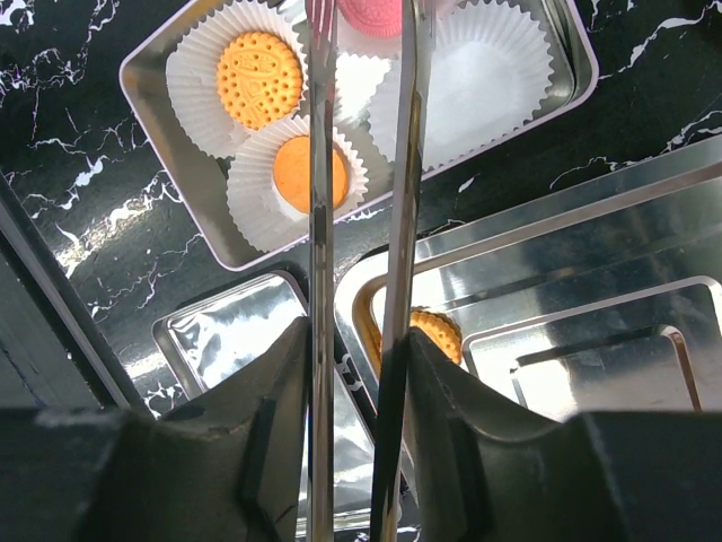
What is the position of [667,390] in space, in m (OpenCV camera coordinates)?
(0.164, 0.062, 0.237)

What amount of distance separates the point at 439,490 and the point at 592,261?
0.184m

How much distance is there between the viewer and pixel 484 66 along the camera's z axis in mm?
186

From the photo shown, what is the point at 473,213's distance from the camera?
0.776ft

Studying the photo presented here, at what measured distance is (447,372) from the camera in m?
0.100

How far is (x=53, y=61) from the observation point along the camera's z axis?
27.5 cm

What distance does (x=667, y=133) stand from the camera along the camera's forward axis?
202 millimetres

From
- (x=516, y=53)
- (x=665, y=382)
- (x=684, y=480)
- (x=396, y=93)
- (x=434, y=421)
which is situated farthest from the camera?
(x=665, y=382)

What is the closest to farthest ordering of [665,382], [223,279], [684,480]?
[684,480], [665,382], [223,279]

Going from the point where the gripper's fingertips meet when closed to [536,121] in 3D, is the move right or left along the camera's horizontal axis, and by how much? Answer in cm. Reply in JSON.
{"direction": "right", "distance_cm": 6.8}

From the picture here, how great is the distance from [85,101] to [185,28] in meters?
0.117

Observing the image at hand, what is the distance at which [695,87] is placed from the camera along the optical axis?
19.4cm

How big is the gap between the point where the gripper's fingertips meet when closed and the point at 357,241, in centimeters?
11.7

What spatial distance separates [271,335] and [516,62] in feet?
0.694

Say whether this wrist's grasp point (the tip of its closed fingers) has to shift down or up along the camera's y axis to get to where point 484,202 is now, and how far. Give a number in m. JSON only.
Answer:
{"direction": "up", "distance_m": 0.058}

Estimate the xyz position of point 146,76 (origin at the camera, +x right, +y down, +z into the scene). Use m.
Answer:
(-0.110, -0.100, 0.219)

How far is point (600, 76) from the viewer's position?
20.2 centimetres

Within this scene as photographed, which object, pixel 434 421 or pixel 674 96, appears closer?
pixel 434 421

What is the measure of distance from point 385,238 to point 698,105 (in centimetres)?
16.0

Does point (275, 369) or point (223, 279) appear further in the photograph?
point (223, 279)

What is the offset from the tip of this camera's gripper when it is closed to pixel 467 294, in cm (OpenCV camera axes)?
(5.9, -0.9, 10.0)

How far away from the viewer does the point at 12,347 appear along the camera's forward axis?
0.363 meters

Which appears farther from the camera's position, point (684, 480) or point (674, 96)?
point (674, 96)

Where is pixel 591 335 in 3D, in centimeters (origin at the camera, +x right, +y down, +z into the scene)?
(12.3, 3.3, 23.9)

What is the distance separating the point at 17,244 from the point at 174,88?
8.40 inches

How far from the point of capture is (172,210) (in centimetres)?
28.6

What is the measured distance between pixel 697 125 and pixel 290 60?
0.194m
